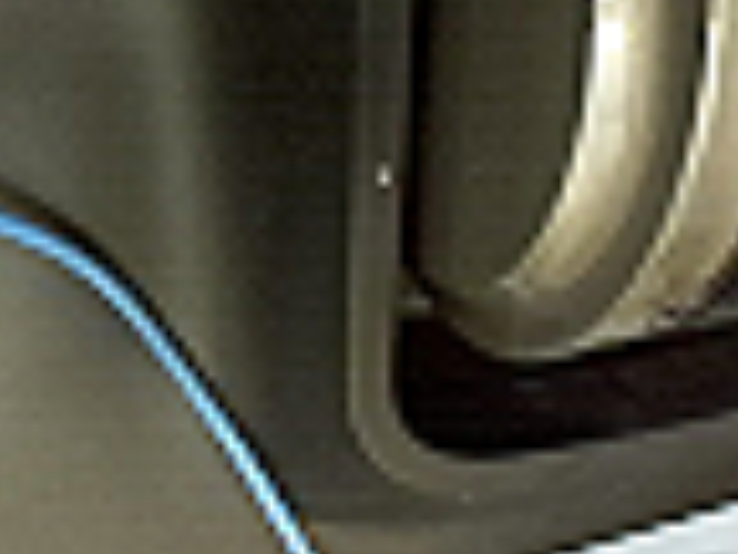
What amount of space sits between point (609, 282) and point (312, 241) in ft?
0.213

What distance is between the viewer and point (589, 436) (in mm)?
223

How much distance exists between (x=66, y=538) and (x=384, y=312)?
89 mm

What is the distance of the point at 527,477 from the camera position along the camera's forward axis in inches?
8.44

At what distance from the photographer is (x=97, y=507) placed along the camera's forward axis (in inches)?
8.00

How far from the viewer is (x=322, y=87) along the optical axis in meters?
0.171

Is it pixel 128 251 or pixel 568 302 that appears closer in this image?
pixel 568 302

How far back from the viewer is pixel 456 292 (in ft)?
0.557

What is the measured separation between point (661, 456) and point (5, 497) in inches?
6.16

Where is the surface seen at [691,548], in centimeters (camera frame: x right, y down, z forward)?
(10.1, 8.5, 28.2)

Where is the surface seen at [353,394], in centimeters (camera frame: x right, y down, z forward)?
(-0.3, 2.4, 18.9)

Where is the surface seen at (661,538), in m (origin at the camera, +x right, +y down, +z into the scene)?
(0.089, 0.080, 0.276)

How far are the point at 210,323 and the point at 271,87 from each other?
0.179 ft

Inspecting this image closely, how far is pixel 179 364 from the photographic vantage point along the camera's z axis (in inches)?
7.72

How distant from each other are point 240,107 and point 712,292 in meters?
0.093

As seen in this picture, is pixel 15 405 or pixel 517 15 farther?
pixel 15 405

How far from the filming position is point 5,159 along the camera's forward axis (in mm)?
176

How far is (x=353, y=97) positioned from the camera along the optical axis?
0.164 meters

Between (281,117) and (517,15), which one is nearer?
(517,15)

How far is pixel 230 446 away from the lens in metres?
0.200

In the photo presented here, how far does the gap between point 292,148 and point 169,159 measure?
0.027m
